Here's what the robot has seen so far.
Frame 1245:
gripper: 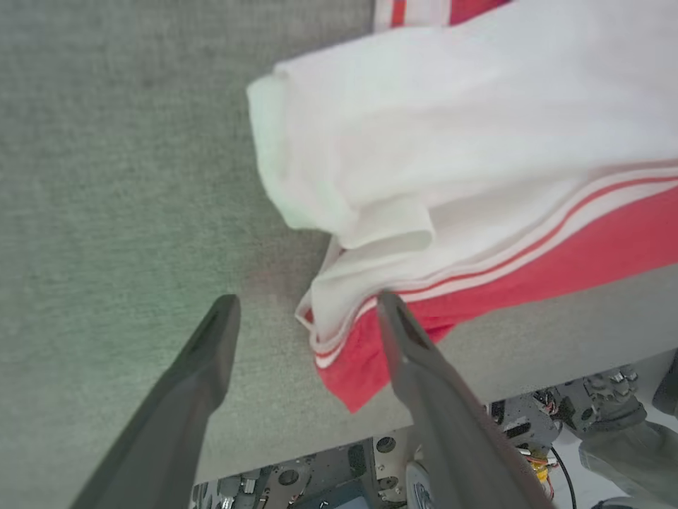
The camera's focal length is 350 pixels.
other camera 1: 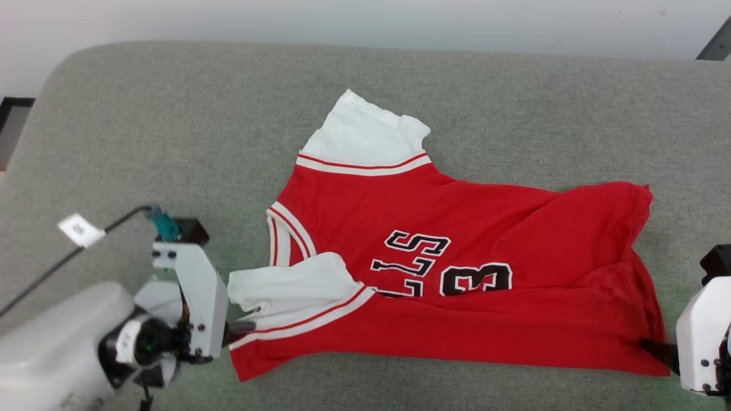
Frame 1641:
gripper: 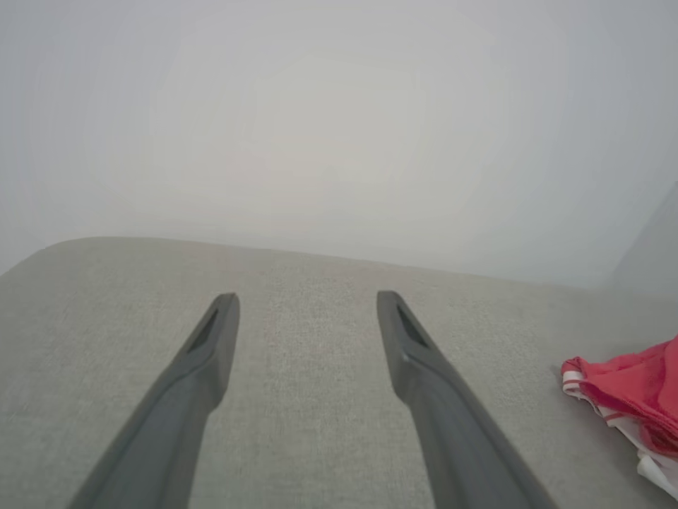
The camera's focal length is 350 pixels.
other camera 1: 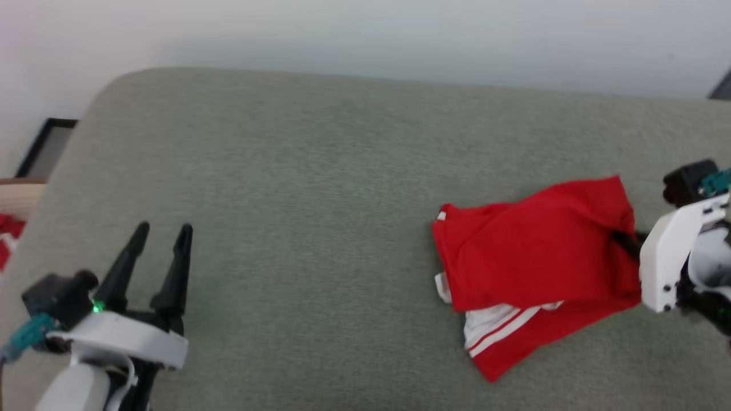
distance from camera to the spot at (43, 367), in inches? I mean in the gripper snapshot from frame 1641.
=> about 9.3in
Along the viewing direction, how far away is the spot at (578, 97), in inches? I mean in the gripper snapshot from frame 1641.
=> about 21.7in
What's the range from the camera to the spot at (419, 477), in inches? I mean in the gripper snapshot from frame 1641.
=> about 8.9in
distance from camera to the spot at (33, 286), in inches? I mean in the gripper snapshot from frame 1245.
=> about 4.2in
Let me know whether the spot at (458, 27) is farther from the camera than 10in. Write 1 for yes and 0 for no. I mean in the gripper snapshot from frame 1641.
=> 1
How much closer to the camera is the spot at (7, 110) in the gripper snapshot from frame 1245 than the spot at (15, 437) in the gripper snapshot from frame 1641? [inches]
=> 4.2in
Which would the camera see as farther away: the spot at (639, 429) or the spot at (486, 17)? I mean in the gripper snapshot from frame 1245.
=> the spot at (639, 429)
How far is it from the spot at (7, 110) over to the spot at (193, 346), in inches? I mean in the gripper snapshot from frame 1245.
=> about 3.3in
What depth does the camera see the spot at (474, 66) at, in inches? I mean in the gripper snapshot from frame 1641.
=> about 19.4in
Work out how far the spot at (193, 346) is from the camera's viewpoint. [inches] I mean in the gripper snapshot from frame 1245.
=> about 3.2in
